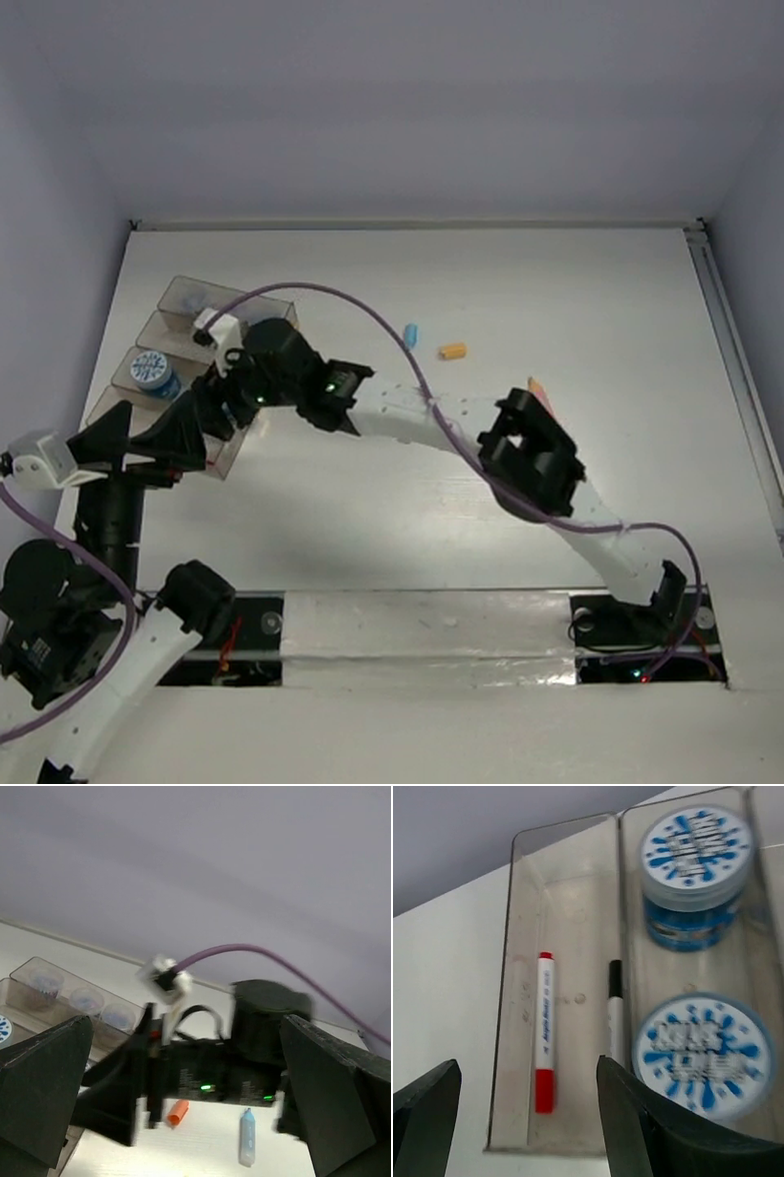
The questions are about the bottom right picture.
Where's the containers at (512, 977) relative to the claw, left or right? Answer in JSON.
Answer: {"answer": "left"}
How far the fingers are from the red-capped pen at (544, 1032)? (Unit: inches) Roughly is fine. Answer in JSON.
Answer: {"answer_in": 5}
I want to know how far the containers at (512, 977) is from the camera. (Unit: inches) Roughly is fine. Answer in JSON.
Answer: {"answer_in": 10}
